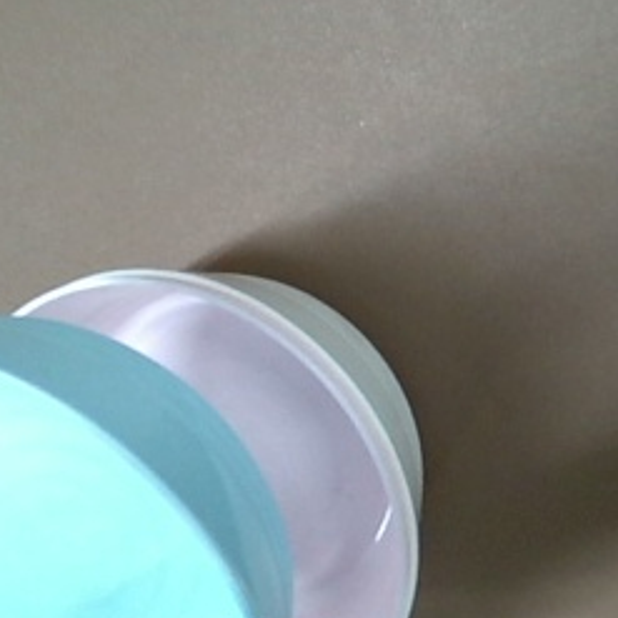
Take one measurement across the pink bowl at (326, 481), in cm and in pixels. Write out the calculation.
Physical size ≈ 10.4 cm
Edges: (148, 270), (412, 601)
Apparent size = √((412 − 148)² + (601 − 270)²) = 423 px
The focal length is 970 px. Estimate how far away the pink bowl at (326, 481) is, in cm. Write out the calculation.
Depth = focal length × physical size ÷ apparent size = 970 × 10.4 ÷ 423 = 23.8 cm
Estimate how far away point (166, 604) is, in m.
0.192
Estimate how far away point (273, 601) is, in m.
0.153
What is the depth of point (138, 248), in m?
0.268
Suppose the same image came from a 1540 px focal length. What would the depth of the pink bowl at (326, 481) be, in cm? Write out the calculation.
Depth = focal length × physical size ÷ apparent size = 1540 × 10.4 ÷ 423 = 37.9 cm
